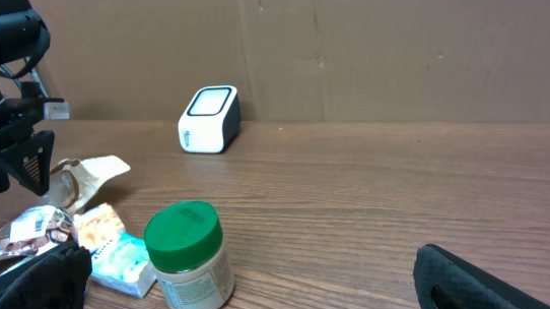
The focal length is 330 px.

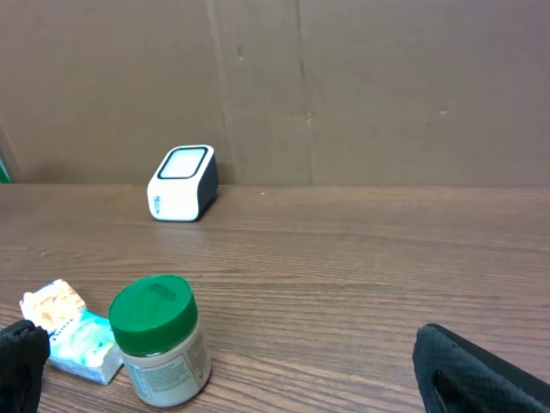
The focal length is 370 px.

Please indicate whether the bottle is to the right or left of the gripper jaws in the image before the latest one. Left.
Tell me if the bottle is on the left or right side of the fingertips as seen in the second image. Left.
